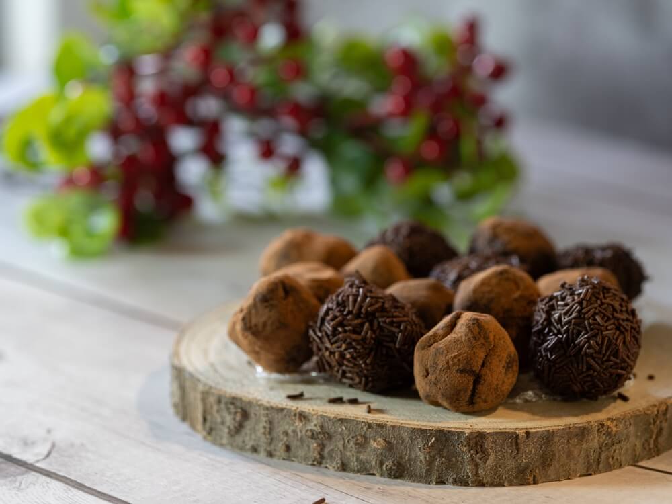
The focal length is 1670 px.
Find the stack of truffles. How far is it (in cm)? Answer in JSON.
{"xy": [447, 314], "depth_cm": 45.5}
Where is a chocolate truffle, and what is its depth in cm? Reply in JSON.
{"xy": [366, 337], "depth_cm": 43.2}
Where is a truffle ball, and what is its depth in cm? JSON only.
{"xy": [585, 339], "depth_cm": 42.7}
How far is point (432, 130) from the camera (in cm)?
65.0
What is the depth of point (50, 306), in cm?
56.6
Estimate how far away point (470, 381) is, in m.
0.420
